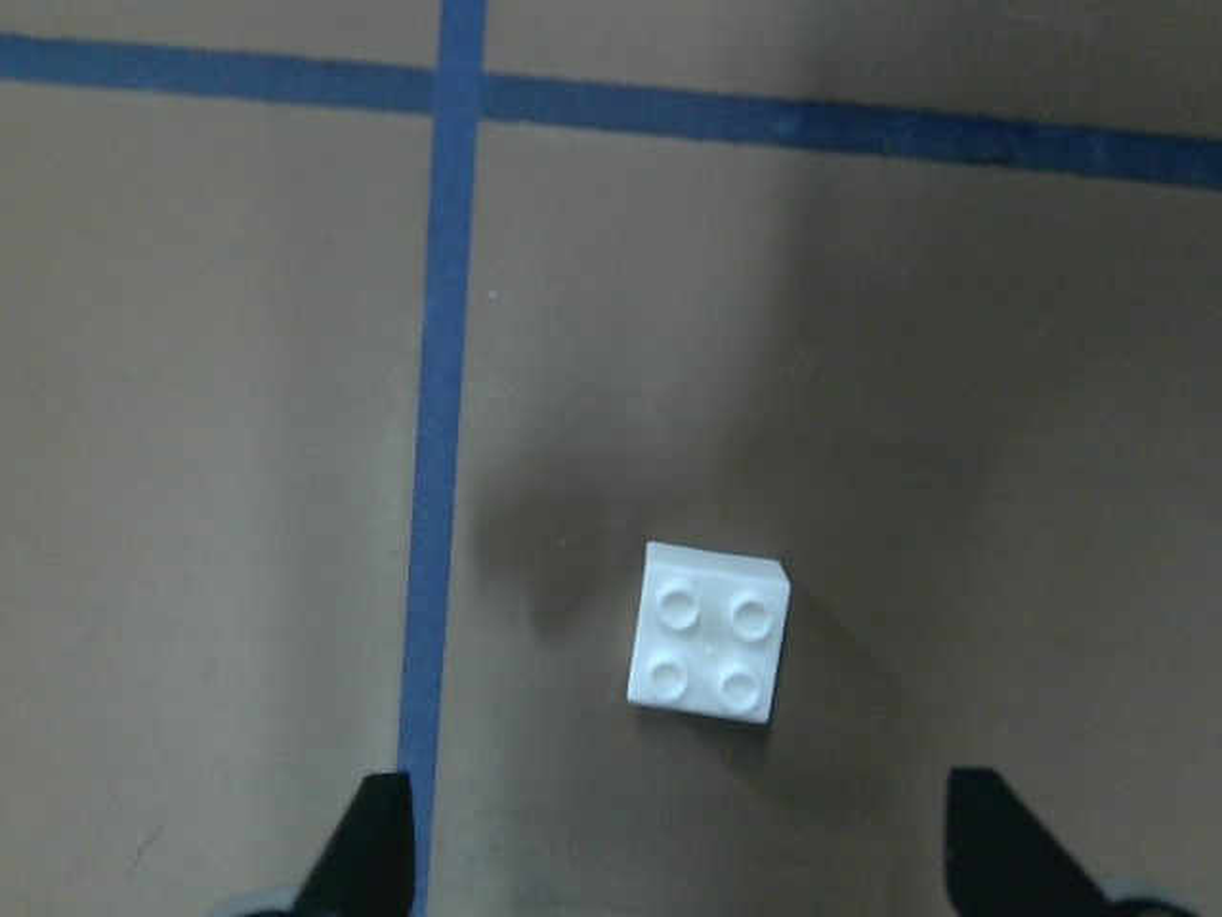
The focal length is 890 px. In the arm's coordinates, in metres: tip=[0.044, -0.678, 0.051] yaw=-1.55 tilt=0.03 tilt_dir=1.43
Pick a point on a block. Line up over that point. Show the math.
Block: pixel (711, 621)
Going straight down, the gripper lands at: (679, 709)
Error right in the picture ≈ 0.007 m
Error up in the picture ≈ 0.019 m
Picture right, in the arm's axes = (cos(yaw), sin(yaw)) = (cos(-1.55), sin(-1.55)) = (0.021, -1.000)
Picture up, in the arm's axes = (-sin(yaw), cos(yaw)) = (1.000, 0.021)
Move = error right · picture right + error up · picture up = 0.007 · (0.021, -1.000) + 0.019 · (1.000, 0.021) = (0.019, -0.007) m
New position = tip + move = (0.044, -0.678) + (0.019, -0.007) = (0.063, -0.685) m
Distance to move = √(0.019² + (-0.007)²) = 0.02025 m
Lined up before the move (within 0.02 m)? 0.02025 ≥ 0.02, so no
